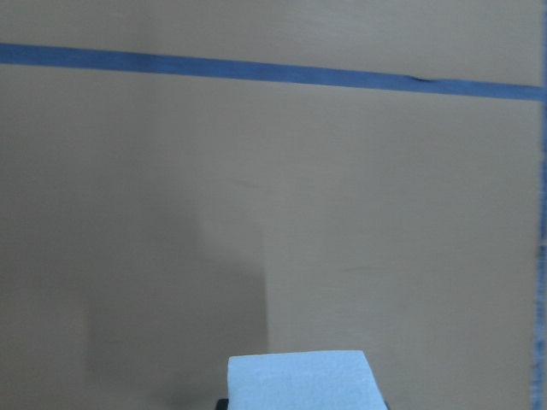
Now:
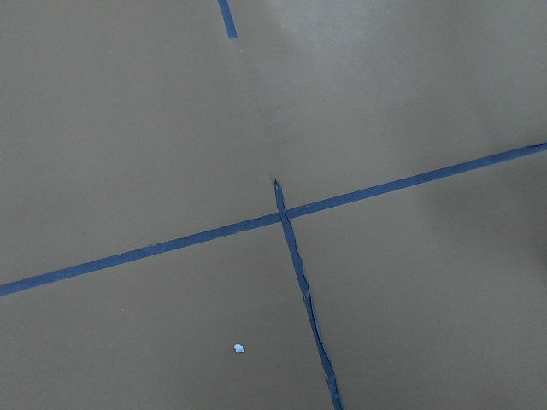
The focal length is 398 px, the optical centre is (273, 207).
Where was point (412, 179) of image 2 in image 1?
[173, 64]
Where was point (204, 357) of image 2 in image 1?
out of view
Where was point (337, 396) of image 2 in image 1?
out of view
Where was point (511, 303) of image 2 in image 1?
[279, 334]
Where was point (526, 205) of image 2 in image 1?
[365, 176]
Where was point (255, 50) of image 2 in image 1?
out of view
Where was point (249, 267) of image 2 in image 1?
out of view
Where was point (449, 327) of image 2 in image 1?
[150, 353]
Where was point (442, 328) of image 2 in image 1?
[134, 352]
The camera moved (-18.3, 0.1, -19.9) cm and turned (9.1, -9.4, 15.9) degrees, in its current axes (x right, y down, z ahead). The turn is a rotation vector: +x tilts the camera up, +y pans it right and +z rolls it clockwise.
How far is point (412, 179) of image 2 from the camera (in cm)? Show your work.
In image 1: (173, 64)
Lens distortion: small
Corrected for the turn = (173, 64) rotated by (-9.1, 9.4, -15.9) degrees = (218, 156)
Shift in x = 218 - 412 = -194 px
Pixels from centre = 218 - 273 = -55 px
Depth = (focal length × move right - pixels from centre × move ahead) / shift = (398 × (-18.3) - (-55) × (-19.9)) / (-194) = (-7283.4 - 1094.5) / (-194) = -8377.9 / (-194) = 43.2 cm
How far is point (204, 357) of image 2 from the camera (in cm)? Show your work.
In image 1: out of view, so can't triangulate
Depth by eye ≈ 38.1 cm
